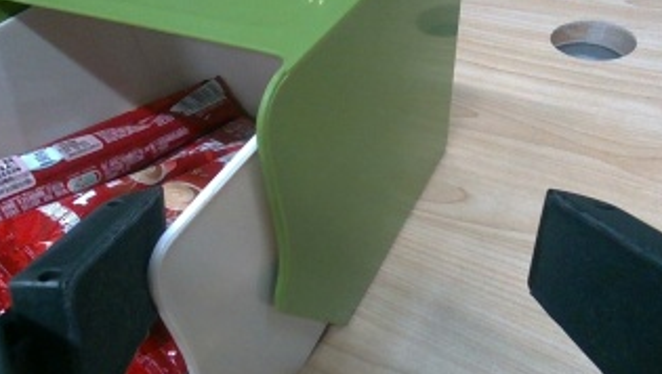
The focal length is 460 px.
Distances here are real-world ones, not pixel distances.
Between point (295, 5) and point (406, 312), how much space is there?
13.2 cm

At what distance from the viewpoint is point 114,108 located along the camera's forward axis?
0.207 metres

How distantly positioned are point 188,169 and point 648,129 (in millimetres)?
240

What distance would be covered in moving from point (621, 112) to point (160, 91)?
250 millimetres

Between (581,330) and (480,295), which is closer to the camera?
(581,330)

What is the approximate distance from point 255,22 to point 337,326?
13.0 cm

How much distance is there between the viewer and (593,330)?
0.079 metres

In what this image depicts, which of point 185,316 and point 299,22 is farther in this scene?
point 299,22

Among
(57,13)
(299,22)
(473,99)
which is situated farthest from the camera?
(473,99)

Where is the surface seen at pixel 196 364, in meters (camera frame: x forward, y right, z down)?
(0.096, -0.029, 0.038)

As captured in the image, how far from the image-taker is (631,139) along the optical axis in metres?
0.249

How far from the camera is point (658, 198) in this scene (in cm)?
22.2

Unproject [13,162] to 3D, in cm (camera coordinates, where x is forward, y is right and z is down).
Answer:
(16.4, -12.0, -0.9)

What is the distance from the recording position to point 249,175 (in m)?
0.102

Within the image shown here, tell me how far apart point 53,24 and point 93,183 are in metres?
0.064

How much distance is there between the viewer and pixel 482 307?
0.634ft

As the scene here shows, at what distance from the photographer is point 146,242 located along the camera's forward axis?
0.079m

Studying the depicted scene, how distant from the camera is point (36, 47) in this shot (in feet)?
0.558

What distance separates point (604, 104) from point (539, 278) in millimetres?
221

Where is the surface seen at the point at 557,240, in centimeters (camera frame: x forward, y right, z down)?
(8.8, 4.2, 1.0)

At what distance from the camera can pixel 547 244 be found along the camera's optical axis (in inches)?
3.58

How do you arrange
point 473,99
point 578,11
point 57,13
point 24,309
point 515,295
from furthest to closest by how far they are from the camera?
point 578,11
point 473,99
point 515,295
point 57,13
point 24,309
